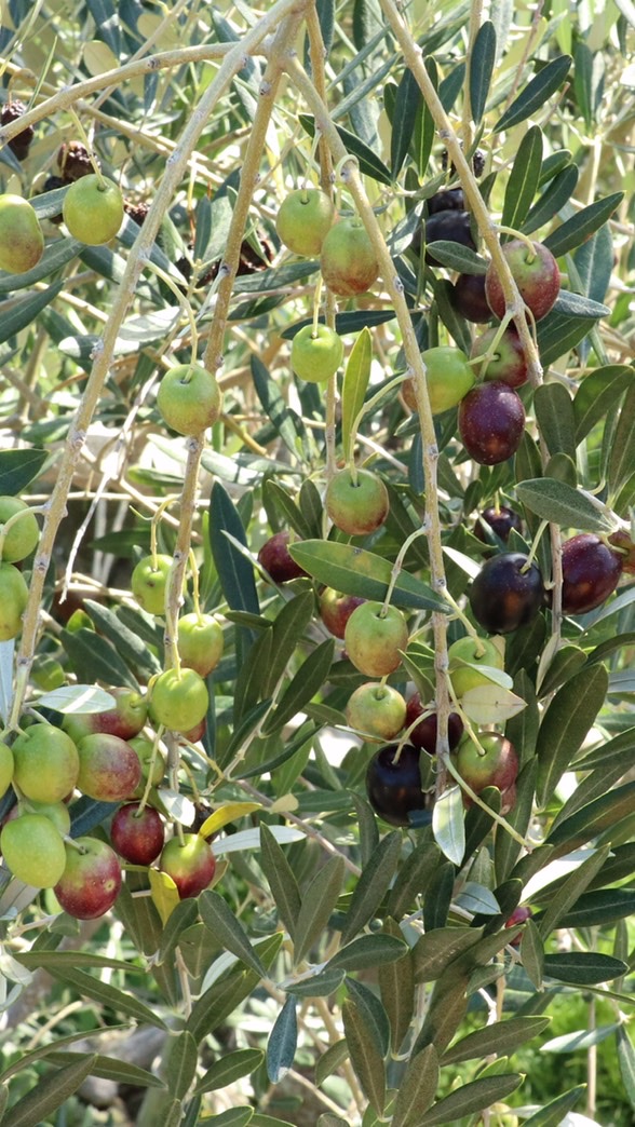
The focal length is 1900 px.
Question: what depth is the fruit stalk located at (415, 370) at
Answer in mm.
Answer: 470

Question: Would a 39 mm slot accommodate the dark purple olive located at (490, 423) widthwise? Answer yes or no.
Answer: Yes.

Question: How wide does the narrow green leaf located at (362, 573) measure in mm?
Answer: 12

